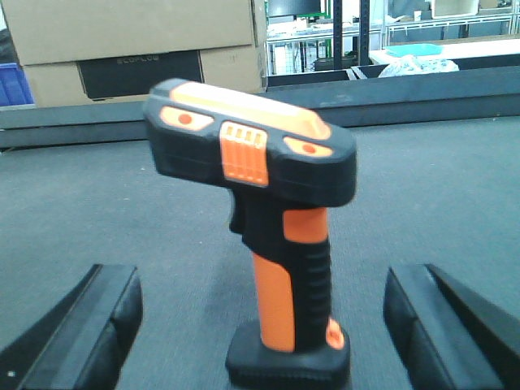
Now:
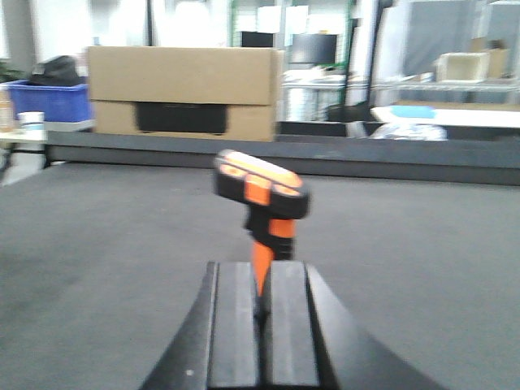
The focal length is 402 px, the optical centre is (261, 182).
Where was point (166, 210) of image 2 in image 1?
[129, 199]
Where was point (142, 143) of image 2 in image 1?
[97, 114]
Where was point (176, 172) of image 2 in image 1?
[145, 146]
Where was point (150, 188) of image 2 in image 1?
[110, 171]
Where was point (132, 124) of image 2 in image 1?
[83, 91]
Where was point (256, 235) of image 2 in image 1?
[253, 247]
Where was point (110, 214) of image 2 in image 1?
[49, 213]
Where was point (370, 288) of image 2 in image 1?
hidden
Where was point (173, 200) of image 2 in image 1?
[139, 183]
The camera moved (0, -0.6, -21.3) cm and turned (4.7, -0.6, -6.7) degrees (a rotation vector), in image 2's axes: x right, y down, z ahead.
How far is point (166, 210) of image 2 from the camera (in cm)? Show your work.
In image 1: (129, 199)
Lens distortion: small
Without the rotation = (129, 199) rotated by (-4.7, 0.6, 6.7) degrees = (130, 217)
Parallax in x = 130 - 166 = -36 px
Pixels from centre = 130 - 261 = -131 px
Depth = (focal length * move right - pixels from centre * move ahead) / parallax = (402 * 0 - (-131) * (-21.3)) / (-36) = (0 - 2790.3) / (-36) = -2790.3 / (-36) = 77.5 cm
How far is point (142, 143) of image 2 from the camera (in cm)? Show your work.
In image 1: (97, 114)
Lens distortion: small
Without the rotation = (97, 114) rotated by (-4.7, 0.6, 6.7) degrees = (111, 130)
Parallax in x = 111 - 142 = -31 px
Pixels from centre = 111 - 261 = -150 px
Depth = (focal length * move right - pixels from centre * move ahead) / parallax = (402 * 0 - (-150) * (-21.3)) / (-31) = (0 - 3195) / (-31) = -3195 / (-31) = 103.1 cm
